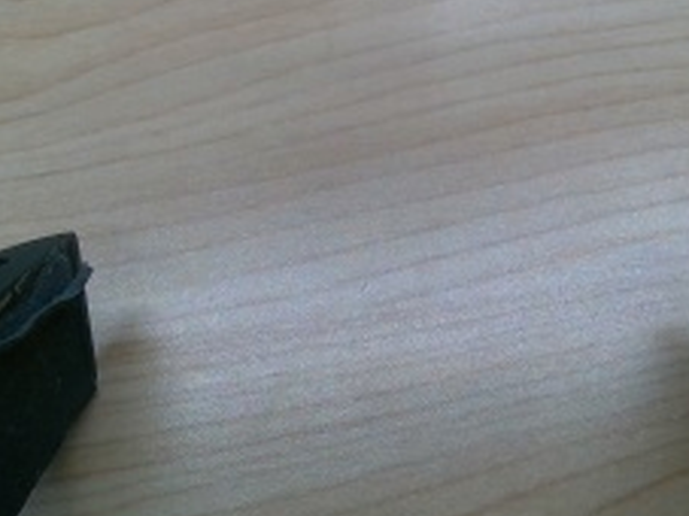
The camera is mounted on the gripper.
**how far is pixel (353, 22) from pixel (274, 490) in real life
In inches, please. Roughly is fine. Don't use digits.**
three inches

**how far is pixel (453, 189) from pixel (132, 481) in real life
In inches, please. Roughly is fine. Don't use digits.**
three inches

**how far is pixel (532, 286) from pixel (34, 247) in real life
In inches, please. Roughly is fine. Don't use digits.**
three inches

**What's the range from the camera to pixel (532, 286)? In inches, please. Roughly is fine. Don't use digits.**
four inches

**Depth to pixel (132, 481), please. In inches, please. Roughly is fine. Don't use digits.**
four inches

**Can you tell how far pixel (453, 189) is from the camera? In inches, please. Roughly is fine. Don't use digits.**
four inches

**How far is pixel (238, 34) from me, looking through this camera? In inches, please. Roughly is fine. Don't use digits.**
five inches

